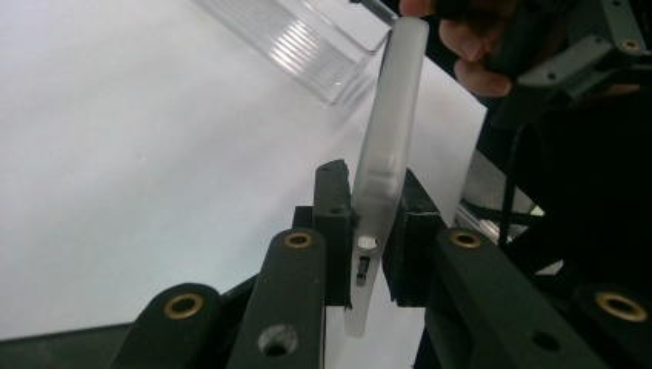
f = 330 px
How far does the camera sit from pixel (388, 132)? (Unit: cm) 8.7
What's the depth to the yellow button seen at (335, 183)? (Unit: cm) not in view
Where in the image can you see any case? (388, 145)
